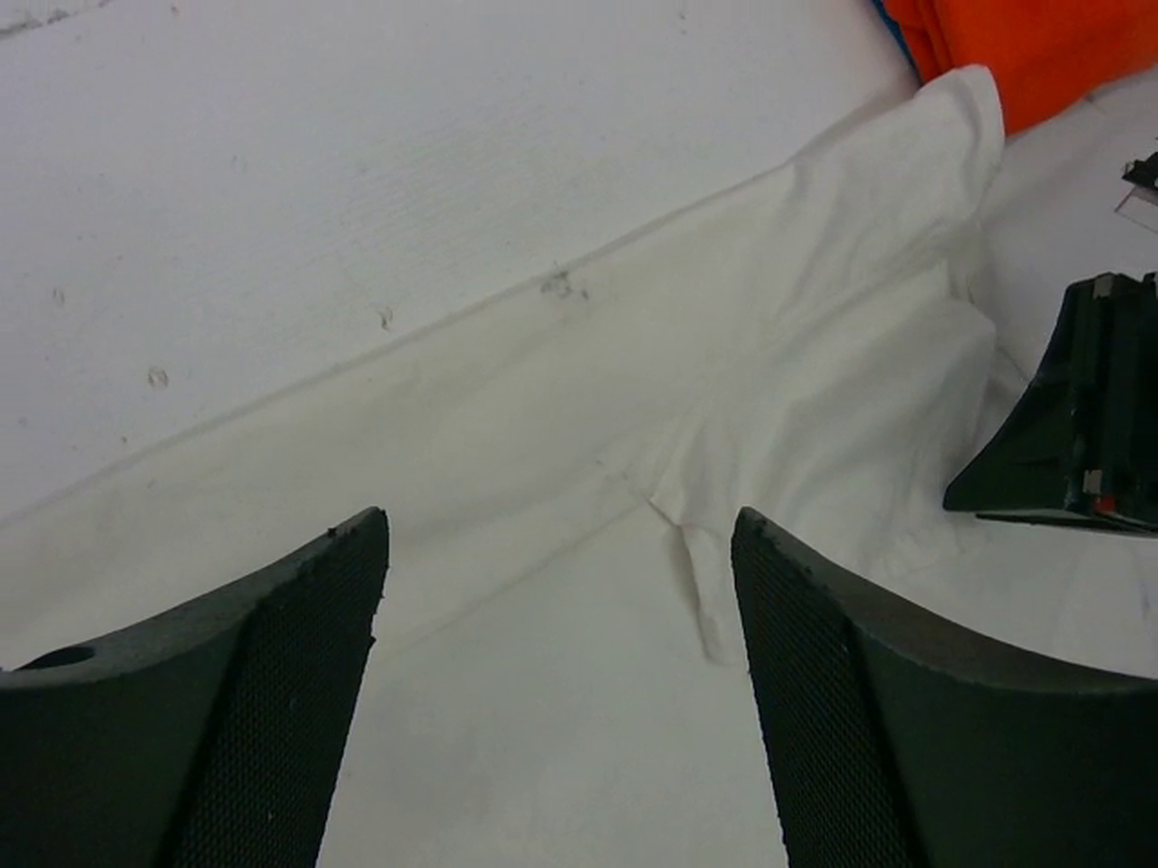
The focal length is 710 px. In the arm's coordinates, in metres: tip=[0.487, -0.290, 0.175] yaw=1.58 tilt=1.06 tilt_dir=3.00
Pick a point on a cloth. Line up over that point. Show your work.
Cloth: pixel (1055, 49)
Spot straight below the gripper: (467, 566)
Gap right in the picture ≈ 0.290 m
Gap up in the picture ≈ 0.270 m
Picture right, in the arm's axes = (cos(yaw), sin(yaw)) = (cos(1.58), sin(1.58)) = (-0.009, 1.000)
Picture up, in the arm's axes = (-sin(yaw), cos(yaw)) = (-1.000, -0.009)
Move = gap right * picture right + gap up * picture up = 0.290 * (-0.009, 1.000) + 0.270 * (-1.000, -0.009) = (-0.273, 0.288) m
Target = tip + move = (0.487, -0.290) + (-0.273, 0.288) = (0.214, -0.002) m
Distance to move = sqrt((-0.273)^2 + 0.288^2) = 0.397 m
Lined up before moving (within 0.02 m)? 0.397 >= 0.02, so no
